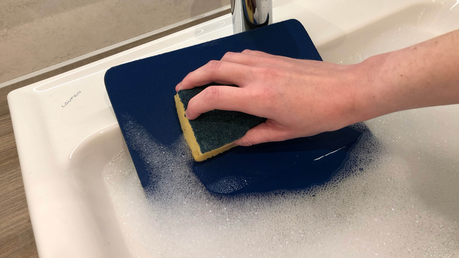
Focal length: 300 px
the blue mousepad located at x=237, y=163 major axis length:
254 millimeters
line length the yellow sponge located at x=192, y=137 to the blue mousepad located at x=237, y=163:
51 millimeters
